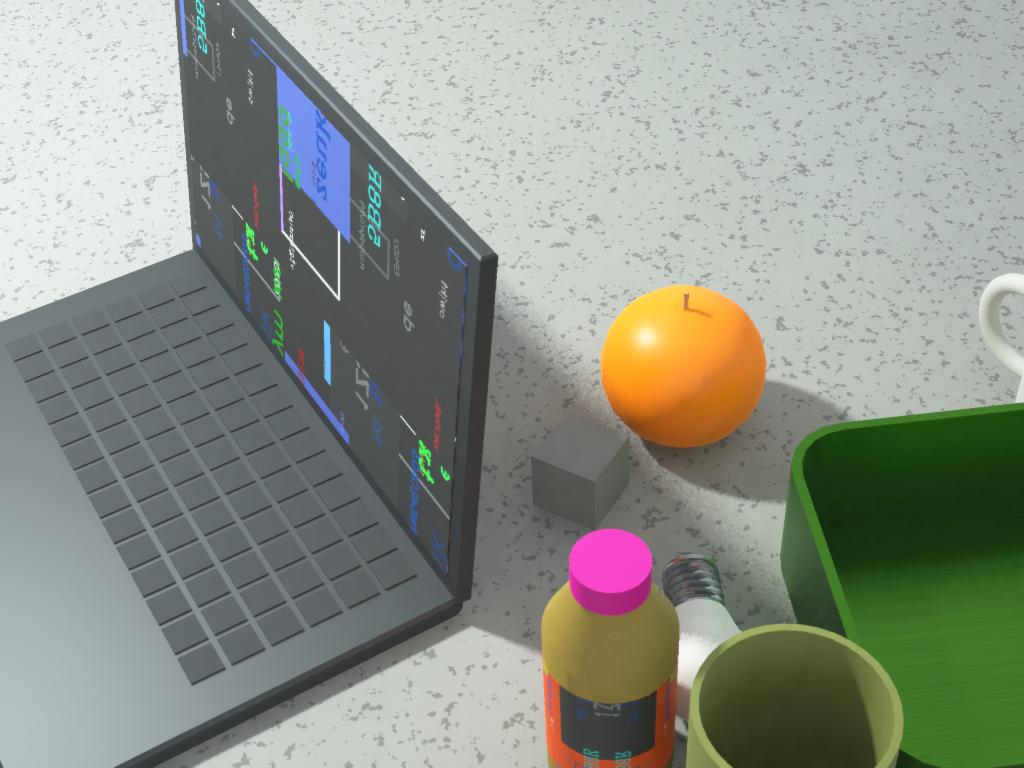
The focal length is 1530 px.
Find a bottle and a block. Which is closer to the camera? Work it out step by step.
Bottle: at (610, 659), depth ≈ 55.9 cm
Block: at (580, 470), depth ≈ 71.4 cm
Depths: 55.9 < 71.4
Closer to the camera: bottle
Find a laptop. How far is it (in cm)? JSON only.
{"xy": [241, 428], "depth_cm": 77.5}
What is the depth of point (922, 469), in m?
0.708
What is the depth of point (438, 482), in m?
0.666
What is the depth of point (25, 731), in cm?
64.9
